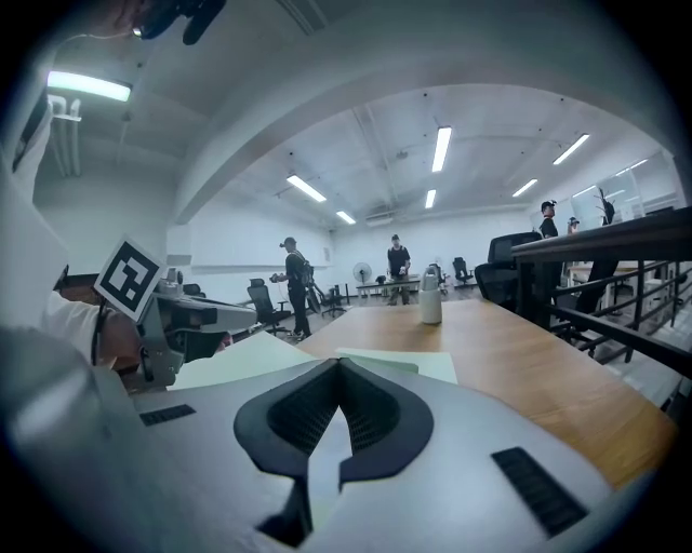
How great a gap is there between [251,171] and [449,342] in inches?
144.90

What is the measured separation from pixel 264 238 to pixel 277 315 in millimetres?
1816

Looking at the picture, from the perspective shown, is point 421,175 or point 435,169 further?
point 421,175

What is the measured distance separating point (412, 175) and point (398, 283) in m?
3.180

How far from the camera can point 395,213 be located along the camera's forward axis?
543.3 centimetres

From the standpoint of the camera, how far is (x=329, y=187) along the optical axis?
3.776 m

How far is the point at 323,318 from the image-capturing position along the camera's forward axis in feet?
12.418

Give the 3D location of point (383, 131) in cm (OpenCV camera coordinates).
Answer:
(70.4, -266.6, 237.5)

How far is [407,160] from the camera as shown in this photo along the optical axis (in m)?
3.190

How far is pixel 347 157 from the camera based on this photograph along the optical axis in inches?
112.37

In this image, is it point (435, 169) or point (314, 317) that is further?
point (314, 317)

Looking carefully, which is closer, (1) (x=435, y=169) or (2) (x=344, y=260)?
(1) (x=435, y=169)

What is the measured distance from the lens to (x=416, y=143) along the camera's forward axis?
2.669 m

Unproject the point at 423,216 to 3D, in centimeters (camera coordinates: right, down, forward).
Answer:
(275.2, -210.1, 523.3)

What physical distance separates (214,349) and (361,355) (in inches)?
10.00

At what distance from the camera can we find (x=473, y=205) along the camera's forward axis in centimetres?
458.7

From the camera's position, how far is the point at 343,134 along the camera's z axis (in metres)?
2.278

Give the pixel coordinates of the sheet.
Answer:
(319, 475)
